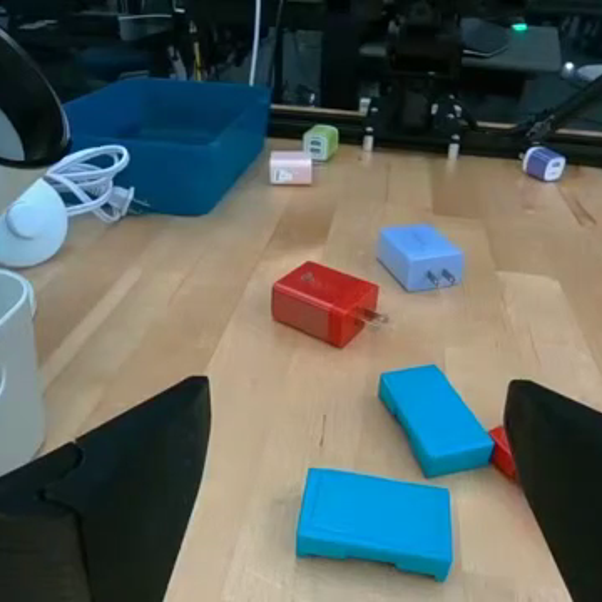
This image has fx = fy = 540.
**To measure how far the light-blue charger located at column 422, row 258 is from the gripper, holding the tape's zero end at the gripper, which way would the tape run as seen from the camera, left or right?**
right

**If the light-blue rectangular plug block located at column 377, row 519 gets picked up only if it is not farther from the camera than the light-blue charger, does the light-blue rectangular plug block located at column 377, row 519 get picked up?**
yes

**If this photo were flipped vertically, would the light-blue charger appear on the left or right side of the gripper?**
right

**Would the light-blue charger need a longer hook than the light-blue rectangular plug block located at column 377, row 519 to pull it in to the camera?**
yes

